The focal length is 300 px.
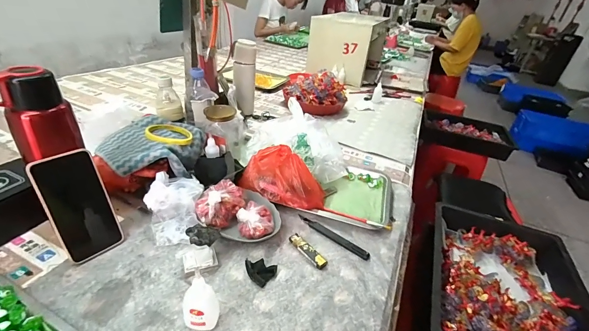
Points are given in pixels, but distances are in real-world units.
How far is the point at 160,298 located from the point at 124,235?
144 millimetres

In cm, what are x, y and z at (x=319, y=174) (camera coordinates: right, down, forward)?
(5.5, 2.0, 65.7)

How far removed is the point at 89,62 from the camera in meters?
2.049

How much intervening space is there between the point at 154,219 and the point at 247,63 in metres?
0.555

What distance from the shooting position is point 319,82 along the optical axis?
101.5 cm

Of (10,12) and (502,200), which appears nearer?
(502,200)

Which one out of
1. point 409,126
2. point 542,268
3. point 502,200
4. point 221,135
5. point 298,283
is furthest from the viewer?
point 502,200

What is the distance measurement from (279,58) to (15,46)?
4.854ft

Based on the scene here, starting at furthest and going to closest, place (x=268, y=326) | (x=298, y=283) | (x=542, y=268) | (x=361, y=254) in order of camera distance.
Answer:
(x=542, y=268)
(x=361, y=254)
(x=298, y=283)
(x=268, y=326)

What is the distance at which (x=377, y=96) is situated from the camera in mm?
1246

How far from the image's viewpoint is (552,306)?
0.642 metres

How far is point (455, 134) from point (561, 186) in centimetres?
117.5

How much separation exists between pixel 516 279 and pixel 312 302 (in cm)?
61.7

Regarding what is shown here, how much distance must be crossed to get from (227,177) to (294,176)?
127 mm

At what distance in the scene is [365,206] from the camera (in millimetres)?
629

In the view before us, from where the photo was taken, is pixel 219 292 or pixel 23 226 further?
pixel 23 226

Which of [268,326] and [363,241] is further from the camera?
[363,241]

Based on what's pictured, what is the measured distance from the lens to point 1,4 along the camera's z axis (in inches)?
64.00

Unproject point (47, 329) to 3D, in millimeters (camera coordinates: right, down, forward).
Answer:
(-292, 194, 355)

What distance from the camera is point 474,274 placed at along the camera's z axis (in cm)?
72.2

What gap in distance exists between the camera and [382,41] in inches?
67.40

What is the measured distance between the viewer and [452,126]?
1.570m

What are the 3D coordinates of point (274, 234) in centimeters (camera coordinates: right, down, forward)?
(-3.6, 12.3, 53.6)
